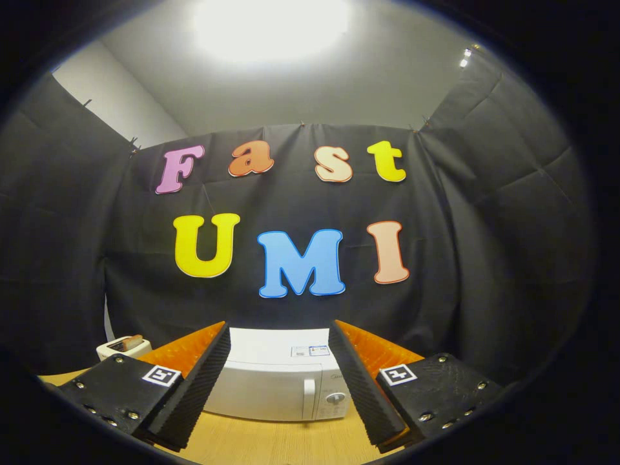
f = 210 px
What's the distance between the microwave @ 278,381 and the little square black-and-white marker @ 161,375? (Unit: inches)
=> 13.4 inches
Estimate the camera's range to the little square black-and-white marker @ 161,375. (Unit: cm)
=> 5.3 centimetres
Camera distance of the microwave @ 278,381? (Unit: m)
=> 0.293 metres
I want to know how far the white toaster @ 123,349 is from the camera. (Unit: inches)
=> 13.2 inches
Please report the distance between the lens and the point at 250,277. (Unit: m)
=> 0.794 metres
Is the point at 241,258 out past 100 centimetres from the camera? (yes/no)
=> no
